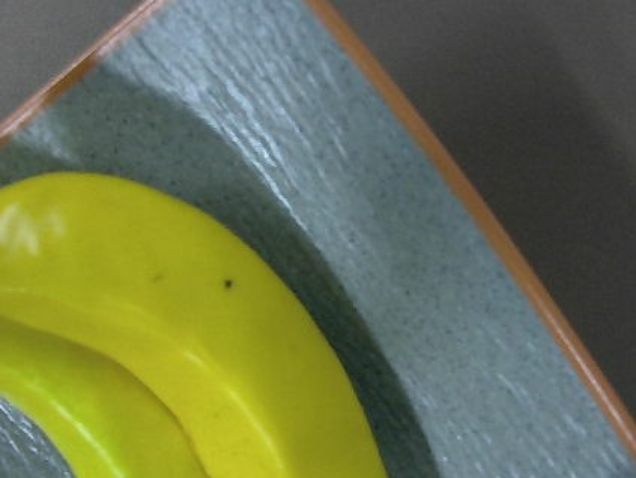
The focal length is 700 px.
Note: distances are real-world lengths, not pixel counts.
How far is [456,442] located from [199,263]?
0.209 feet

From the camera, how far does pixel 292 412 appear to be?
0.411 ft

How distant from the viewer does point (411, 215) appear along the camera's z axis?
13.7 centimetres

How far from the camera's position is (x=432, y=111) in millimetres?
210

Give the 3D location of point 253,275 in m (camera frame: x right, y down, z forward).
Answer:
(-0.012, 0.007, 0.132)

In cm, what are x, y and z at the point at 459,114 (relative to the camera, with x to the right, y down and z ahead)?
(4.3, -3.7, 20.8)

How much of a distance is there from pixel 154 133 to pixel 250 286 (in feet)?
0.14

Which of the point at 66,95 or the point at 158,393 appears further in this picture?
the point at 66,95

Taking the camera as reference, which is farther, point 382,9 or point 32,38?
point 32,38

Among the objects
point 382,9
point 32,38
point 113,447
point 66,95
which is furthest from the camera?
point 32,38

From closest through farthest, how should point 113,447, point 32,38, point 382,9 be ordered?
point 113,447 → point 382,9 → point 32,38

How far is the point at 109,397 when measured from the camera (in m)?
0.13

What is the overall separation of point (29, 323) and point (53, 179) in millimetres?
27

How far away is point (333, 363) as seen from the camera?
0.13 m

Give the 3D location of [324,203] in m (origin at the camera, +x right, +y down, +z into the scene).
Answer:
(0.001, -0.007, 0.141)

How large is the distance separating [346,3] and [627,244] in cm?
11.1

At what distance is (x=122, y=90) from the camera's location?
148 millimetres

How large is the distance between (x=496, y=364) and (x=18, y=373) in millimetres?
89

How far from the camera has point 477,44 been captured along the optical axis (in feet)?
0.67

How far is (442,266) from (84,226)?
68 mm

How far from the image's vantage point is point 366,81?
134mm

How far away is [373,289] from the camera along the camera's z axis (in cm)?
14.2

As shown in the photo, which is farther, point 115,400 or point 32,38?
point 32,38
